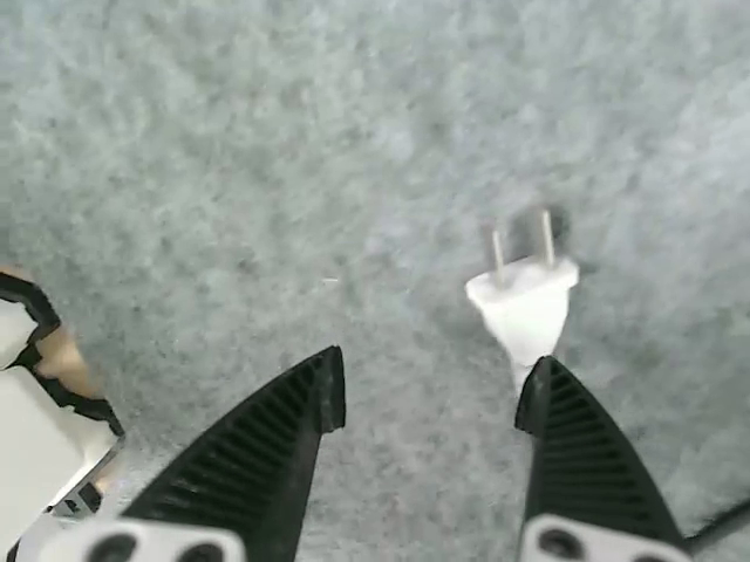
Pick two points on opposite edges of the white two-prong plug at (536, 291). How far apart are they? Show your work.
True span ≈ 2.7 cm
Edge pixels: (483, 319), (579, 270)
Span in pixels = √((579 − 483)² + (319 − 270)²) = 108 px
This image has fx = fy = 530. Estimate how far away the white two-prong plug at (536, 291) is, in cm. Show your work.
Distance = focal length × true span ÷ span in pixels = 530 × 2.7 ÷ 108 = 13.2 cm
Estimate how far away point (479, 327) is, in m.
0.15
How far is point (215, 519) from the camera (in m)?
0.08
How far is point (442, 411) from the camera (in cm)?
16.8
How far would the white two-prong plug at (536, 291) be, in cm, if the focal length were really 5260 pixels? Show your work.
Distance = focal length × true span ÷ span in pixels = 5260 × 2.7 ÷ 108 = 131.5 cm
